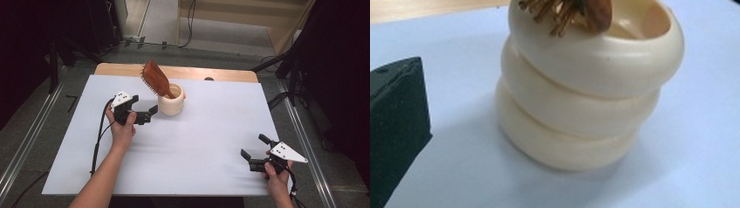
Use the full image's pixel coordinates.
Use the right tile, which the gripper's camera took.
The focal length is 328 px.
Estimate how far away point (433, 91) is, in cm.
24.0
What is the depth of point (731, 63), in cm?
37.2
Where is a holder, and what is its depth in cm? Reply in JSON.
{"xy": [584, 86], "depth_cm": 16.7}
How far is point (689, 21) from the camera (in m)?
0.43
